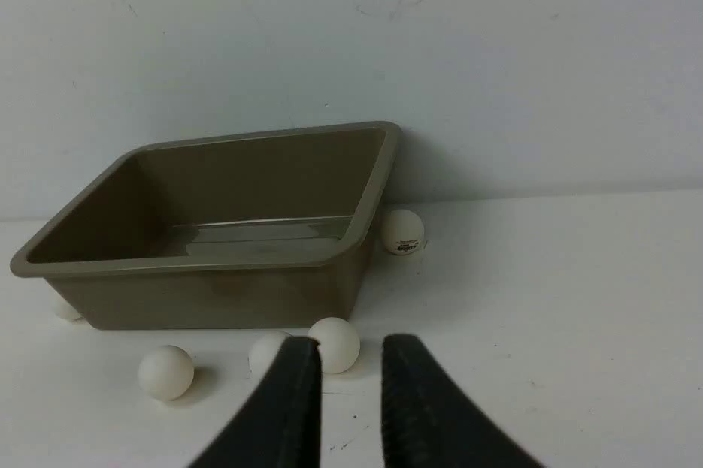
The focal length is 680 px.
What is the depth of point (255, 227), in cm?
66.6
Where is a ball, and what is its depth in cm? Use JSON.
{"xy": [167, 369], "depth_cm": 45.8}
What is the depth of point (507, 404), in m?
0.43
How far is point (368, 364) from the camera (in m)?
0.47
